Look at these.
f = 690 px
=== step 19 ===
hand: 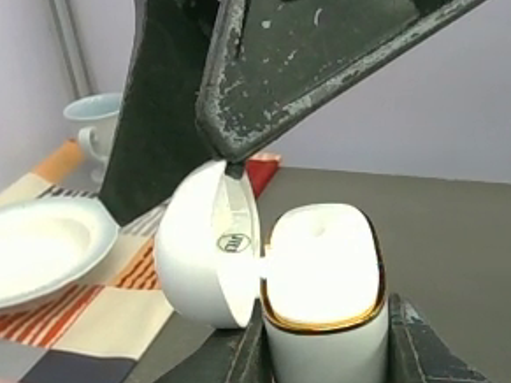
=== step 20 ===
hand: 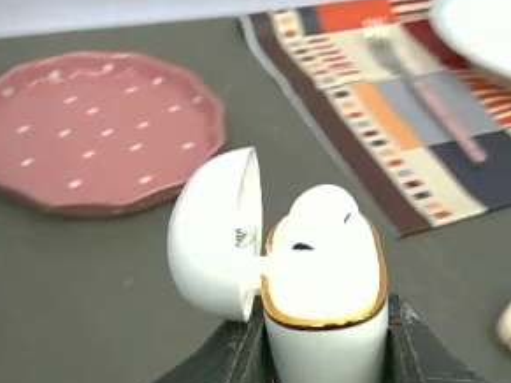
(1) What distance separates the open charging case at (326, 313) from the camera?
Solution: Around 11.3 cm.
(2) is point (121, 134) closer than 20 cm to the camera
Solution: No.
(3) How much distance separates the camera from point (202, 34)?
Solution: Around 70.8 cm.
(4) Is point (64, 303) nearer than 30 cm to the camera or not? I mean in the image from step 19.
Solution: No.
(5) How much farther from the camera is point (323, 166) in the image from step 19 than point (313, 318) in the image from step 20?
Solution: 81.2 cm.
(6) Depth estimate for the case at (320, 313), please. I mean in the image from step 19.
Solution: Around 11.3 cm.
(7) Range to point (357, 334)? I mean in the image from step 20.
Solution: Around 11.2 cm.
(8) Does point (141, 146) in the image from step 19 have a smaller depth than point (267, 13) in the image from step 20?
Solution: Yes.
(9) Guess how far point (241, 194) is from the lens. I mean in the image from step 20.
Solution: Around 12.6 cm.
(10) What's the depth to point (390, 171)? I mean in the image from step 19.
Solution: Around 88.5 cm.
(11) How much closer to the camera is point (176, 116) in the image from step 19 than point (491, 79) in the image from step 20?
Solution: 44.7 cm.
